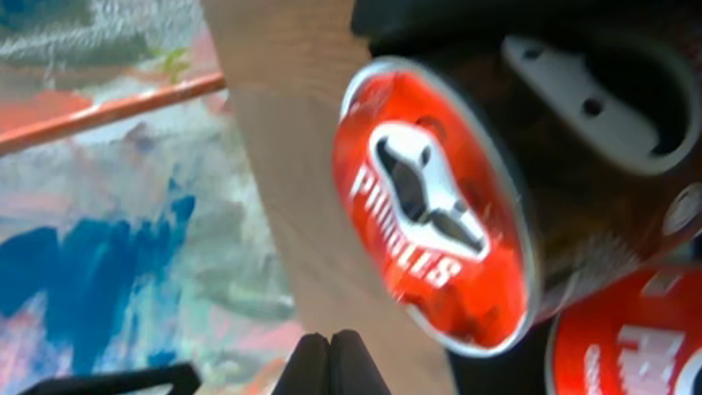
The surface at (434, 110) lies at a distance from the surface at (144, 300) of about 43.5 inches.
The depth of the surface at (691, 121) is 4.0 inches.
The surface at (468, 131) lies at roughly 3.7 inches from the camera.
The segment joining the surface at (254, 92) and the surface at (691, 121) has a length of 23.0 inches.
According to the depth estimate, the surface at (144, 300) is 42.6 inches from the camera.
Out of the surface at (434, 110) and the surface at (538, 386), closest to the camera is the surface at (434, 110).
